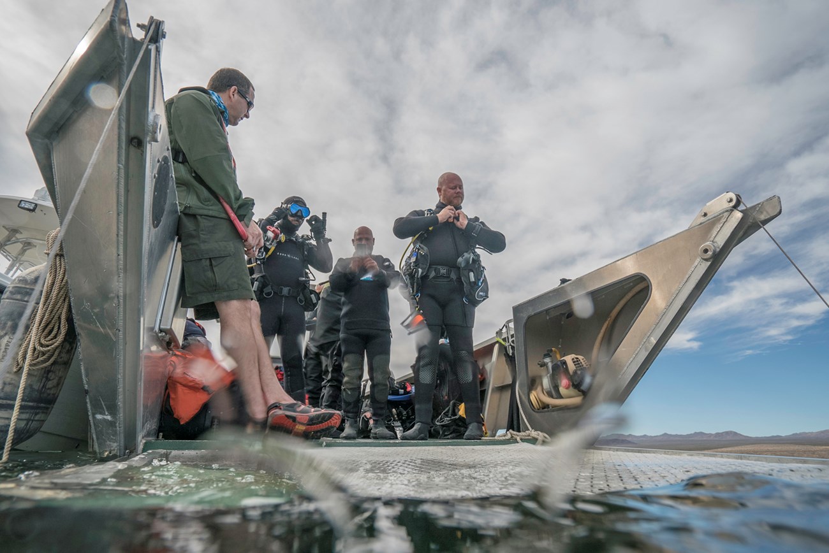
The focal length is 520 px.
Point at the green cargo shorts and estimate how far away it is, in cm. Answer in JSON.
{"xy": [212, 264], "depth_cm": 223.9}
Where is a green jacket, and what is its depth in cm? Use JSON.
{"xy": [202, 157], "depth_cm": 224.9}
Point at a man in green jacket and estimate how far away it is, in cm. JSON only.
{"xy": [224, 242], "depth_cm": 226.4}
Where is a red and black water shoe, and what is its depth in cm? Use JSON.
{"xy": [303, 420], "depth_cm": 209.2}
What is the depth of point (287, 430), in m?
2.099
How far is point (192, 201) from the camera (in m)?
2.250
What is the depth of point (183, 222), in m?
2.230
